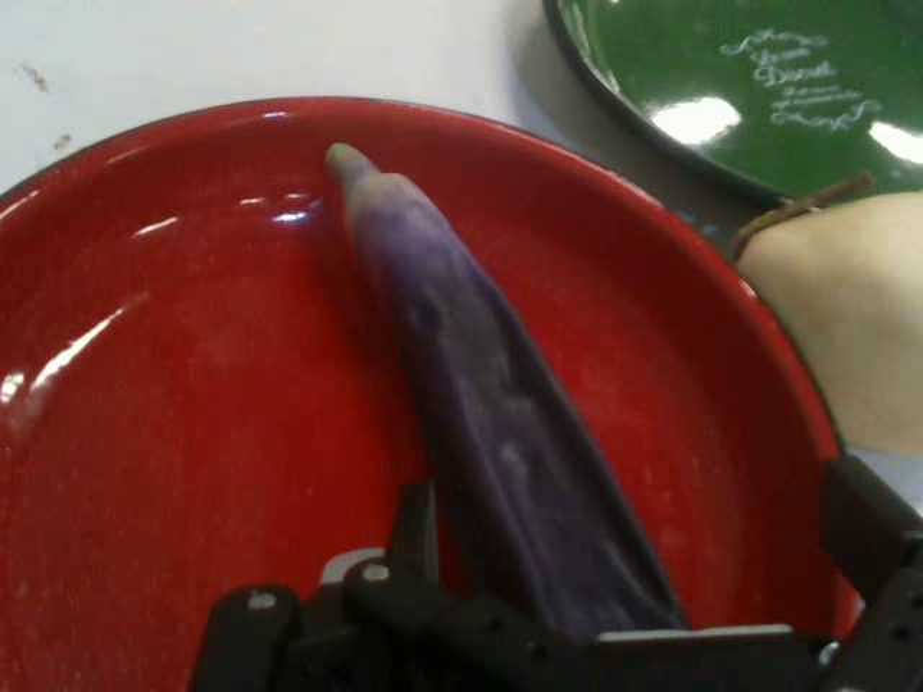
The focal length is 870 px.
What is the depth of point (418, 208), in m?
0.250
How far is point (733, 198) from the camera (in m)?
0.321
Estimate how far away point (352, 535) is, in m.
0.229
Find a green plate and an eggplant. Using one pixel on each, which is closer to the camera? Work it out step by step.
Green plate: pixel (786, 94), depth ≈ 36.5 cm
Eggplant: pixel (545, 529), depth ≈ 19.9 cm
Depths: 19.9 < 36.5
Answer: eggplant
